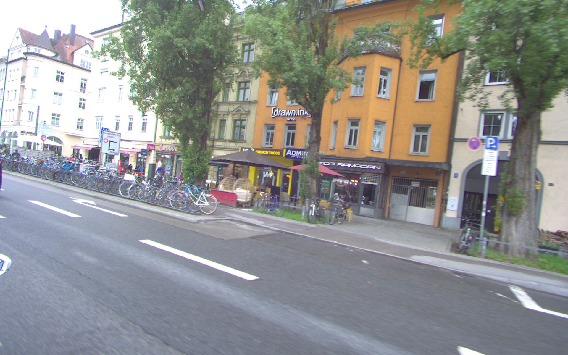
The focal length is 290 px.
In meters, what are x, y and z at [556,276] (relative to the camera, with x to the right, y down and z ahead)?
(6.92, 2.24, 7.46)

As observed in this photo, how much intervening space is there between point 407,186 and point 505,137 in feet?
18.7

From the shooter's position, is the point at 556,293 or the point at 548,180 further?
the point at 548,180

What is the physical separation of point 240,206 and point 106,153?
1239 centimetres

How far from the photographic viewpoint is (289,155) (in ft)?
70.3

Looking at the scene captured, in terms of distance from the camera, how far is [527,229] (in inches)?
385

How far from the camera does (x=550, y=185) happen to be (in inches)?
591

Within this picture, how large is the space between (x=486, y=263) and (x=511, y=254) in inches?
94.1

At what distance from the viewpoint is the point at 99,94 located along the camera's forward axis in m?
39.2

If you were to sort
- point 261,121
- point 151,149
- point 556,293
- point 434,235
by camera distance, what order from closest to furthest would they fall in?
point 556,293 → point 434,235 → point 261,121 → point 151,149

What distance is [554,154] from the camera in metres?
15.0

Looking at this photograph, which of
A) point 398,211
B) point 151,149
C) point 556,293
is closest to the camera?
point 556,293

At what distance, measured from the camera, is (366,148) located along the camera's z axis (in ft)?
60.9

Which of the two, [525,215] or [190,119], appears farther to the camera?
[190,119]

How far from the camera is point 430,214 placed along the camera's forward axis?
18.1 meters

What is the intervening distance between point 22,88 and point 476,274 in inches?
2920

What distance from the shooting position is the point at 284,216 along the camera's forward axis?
13.0 meters

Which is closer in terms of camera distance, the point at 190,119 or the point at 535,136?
the point at 535,136

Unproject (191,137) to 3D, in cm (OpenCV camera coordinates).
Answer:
(-563, -278, 1761)

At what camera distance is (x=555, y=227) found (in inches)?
584

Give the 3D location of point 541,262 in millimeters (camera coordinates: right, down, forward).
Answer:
(7917, 2301, 9006)

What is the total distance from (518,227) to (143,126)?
115 ft

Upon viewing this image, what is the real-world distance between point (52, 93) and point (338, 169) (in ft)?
193
